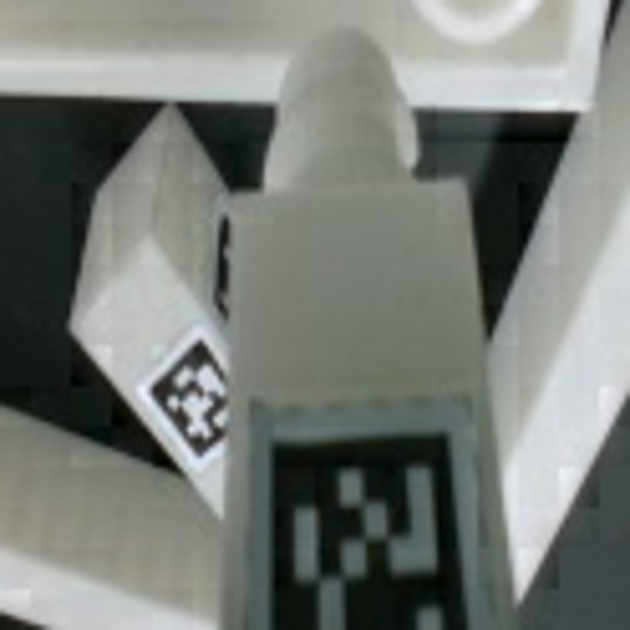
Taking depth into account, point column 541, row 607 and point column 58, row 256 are 0.182 meters apart.
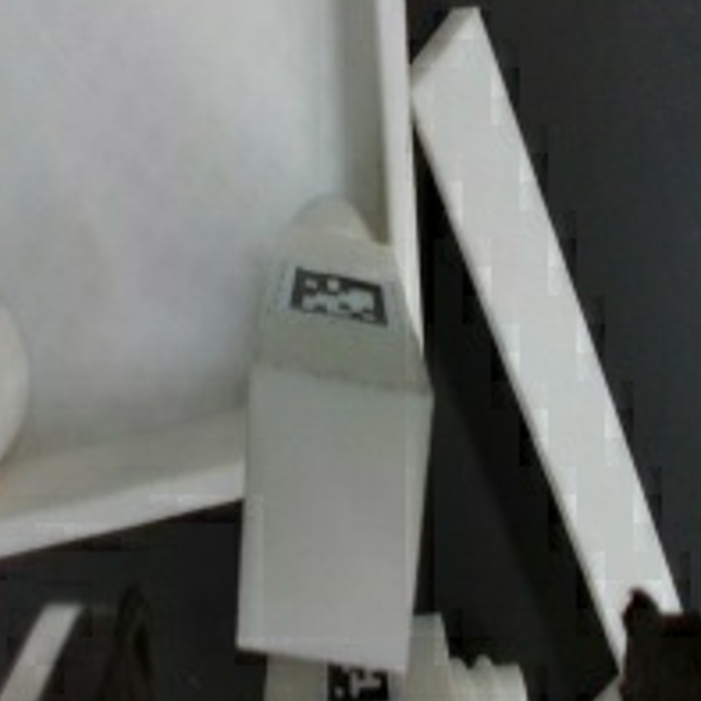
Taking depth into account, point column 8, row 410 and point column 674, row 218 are 0.208 meters apart.
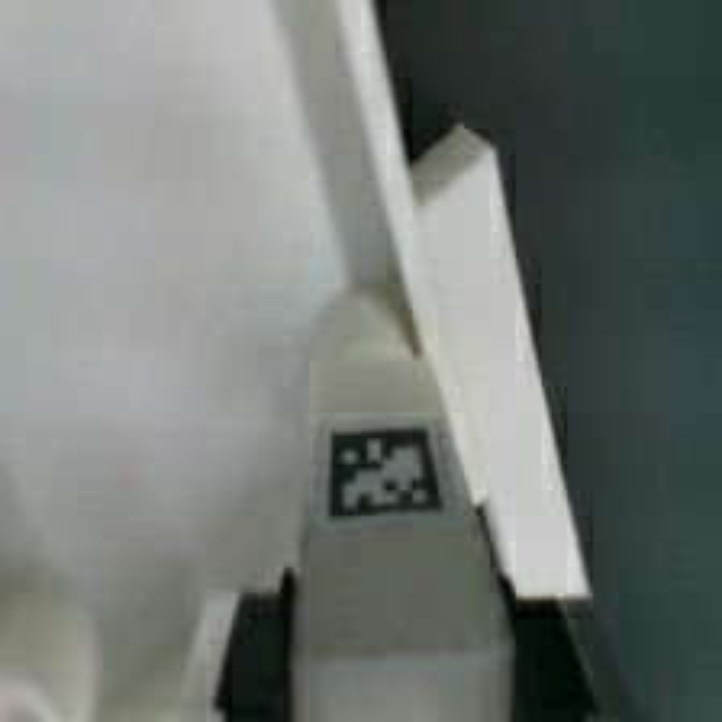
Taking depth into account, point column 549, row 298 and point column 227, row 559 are 0.116 meters apart.
